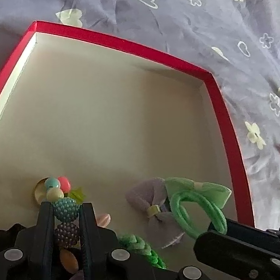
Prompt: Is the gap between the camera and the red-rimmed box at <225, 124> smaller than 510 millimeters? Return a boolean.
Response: True

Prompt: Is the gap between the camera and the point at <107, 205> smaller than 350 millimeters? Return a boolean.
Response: True

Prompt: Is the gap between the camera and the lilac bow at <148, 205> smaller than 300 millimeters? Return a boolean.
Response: True

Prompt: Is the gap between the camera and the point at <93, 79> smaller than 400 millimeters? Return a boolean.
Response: True

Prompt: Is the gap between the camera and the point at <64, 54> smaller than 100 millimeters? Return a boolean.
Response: False

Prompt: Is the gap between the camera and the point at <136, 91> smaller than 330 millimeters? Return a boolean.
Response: True

